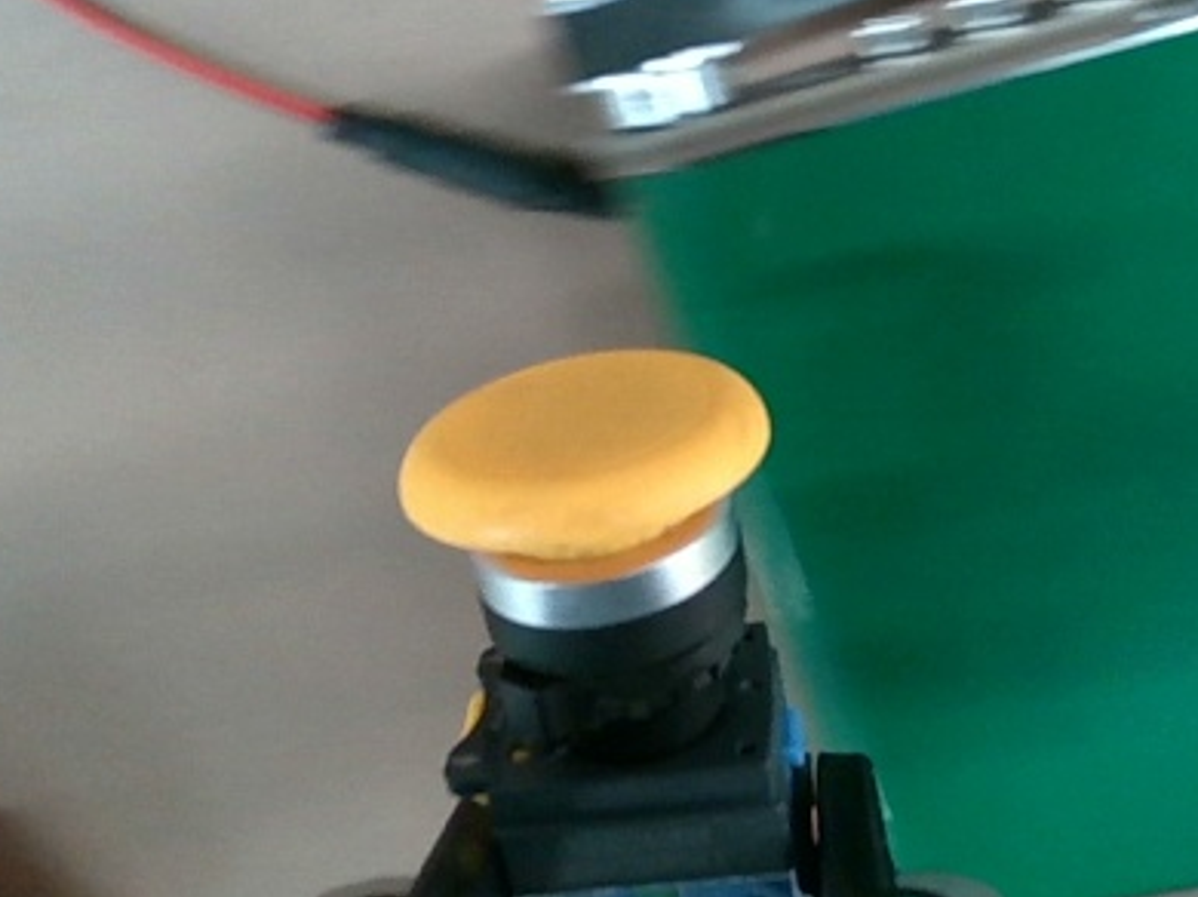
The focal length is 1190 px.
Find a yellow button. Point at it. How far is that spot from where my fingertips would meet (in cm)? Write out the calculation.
Where the fingertips would meet: at (675, 822), depth: about 16.4 cm
Yellow button: at (572, 459), depth: about 11.7 cm
Forward = object depth - fingertip depth = 11.7 - 16.4 = -4.7 cm
Right of the fingertips: about -0.7 cm
Down from the fingertips: about -5.4 cm
Distance = sqrt(forward^2 + right^2 + down^2) = sqrt((-4.7)^2 + (-0.7)^2 + (-5.4)^2) = 7.2 cm
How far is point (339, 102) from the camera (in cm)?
24.0
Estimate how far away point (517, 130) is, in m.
0.24
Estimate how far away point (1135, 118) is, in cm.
16.4
